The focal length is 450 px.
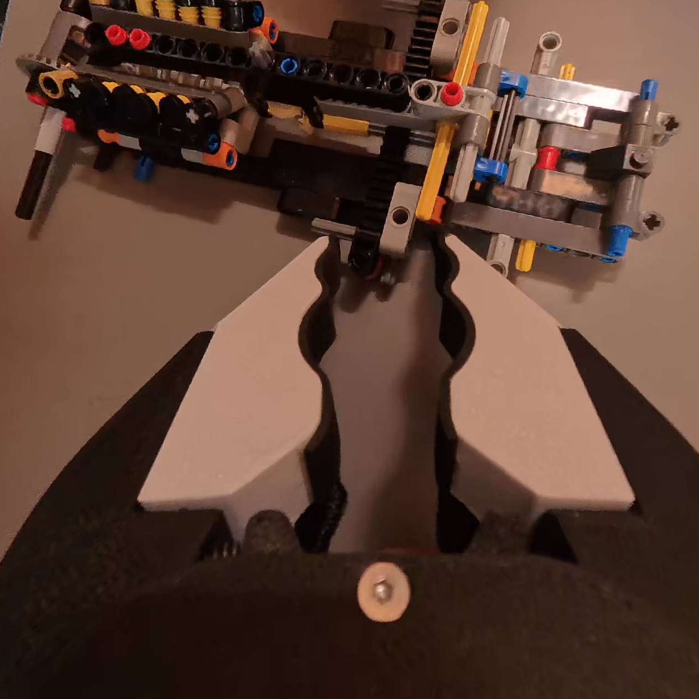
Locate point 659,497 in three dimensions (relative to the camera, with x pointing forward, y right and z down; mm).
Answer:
(64, 44, 20)

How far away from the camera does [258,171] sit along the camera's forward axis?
0.150 metres

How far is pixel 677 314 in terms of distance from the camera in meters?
0.137

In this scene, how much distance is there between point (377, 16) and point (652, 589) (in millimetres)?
194

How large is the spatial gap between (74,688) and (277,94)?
145mm

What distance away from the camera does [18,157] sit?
173 mm

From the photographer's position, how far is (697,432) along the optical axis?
134mm

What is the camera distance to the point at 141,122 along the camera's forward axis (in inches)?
5.29

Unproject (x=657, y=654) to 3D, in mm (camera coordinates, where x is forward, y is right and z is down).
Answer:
(48, 31, 30)

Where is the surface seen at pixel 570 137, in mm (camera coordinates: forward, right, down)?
(128, 71, -68)

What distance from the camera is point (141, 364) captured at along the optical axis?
0.160 metres

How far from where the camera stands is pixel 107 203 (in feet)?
0.548

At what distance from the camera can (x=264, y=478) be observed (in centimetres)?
7.0

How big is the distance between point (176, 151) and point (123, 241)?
3.8cm

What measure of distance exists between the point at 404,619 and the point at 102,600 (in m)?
0.035

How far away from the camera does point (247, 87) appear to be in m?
0.134
